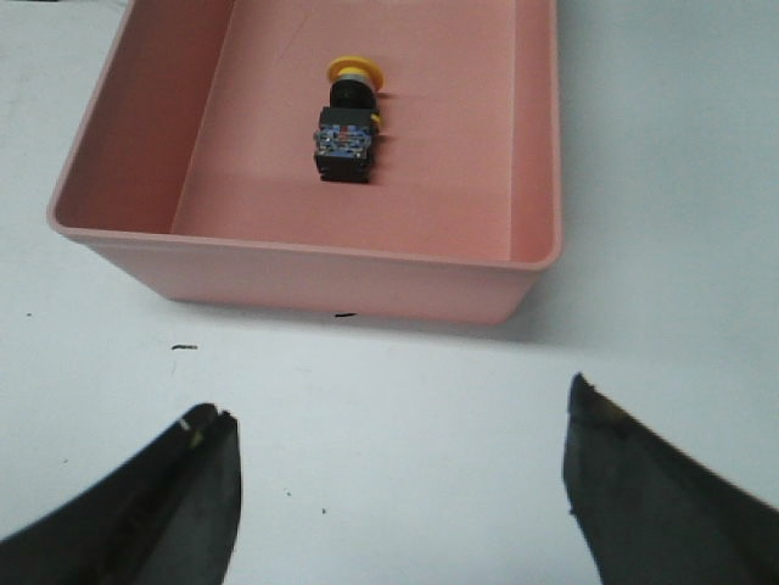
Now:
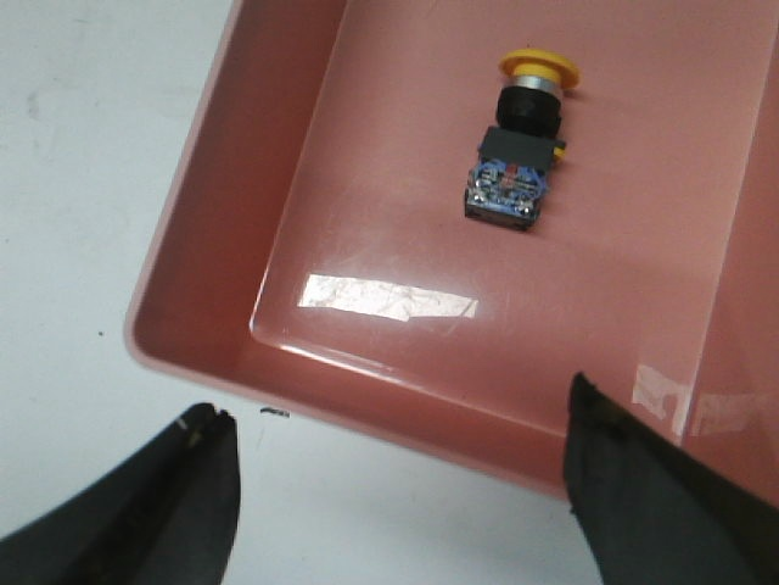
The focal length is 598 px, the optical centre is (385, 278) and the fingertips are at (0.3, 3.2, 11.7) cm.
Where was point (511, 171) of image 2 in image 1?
[343, 130]
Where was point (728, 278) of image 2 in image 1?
[517, 190]
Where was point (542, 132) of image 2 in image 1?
[362, 106]
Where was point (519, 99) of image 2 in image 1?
[341, 87]
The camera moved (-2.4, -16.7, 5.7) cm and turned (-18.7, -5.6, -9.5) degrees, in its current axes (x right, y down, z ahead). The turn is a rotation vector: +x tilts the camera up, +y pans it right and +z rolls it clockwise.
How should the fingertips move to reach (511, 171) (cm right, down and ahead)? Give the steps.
In image 1: (343, 130)
Lens distortion: small
Corrected for the turn = (343, 130) rotated by (18.7, 5.6, 9.5) degrees = (447, -104)
Shift in y = -104 - 171 = -275 px
Pixels from centre = -104 - 278 = -382 px
Depth = (focal length * move down - pixels from centre * move ahead) / shift = (598 * (-16.7) - (-382) * 5.7) / (-275) = (-9986.6 - (-2177.4)) / (-275) = -7809.2 / (-275) = 28.4 cm
Right of the camera = (x - centre x) * depth / focal length = (511 - 385) * 28.4 / 598 = 6.0 cm
Down from the camera = (y - centre y) * depth / focal length = (171 - 278) * 28.4 / 598 = -5.1 cm
Offset = (right, down, depth) - fingertips = (6.0, -5.1, 28.4) - (0.3, 3.2, 11.7) = (5.7, -8.3, 16.7) cm
If I closed now, would that point be between the fingertips? no
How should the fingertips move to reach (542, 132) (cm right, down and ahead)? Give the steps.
In image 1: (362, 106)
Lens distortion: small
Corrected for the turn = (362, 106) rotated by (18.7, 5.6, 9.5) degrees = (474, -134)
Shift in y = -134 - 132 = -266 px
Pixels from centre = -134 - 278 = -412 px
Depth = (focal length * move down - pixels from centre * move ahead) / shift = (598 * (-16.7) - (-412) * 5.7) / (-266) = (-9986.6 - (-2348.4)) / (-266) = -7638.2 / (-266) = 28.7 cm
Right of the camera = (x - centre x) * depth / focal length = (542 - 385) * 28.7 / 598 = 7.5 cm
Down from the camera = (y - centre y) * depth / focal length = (132 - 278) * 28.7 / 598 = -7.0 cm
Offset = (right, down, depth) - fingertips = (7.5, -7.0, 28.7) - (0.3, 3.2, 11.7) = (7.2, -10.2, 17.0) cm
If I closed now, would that point be between the fingertips? no
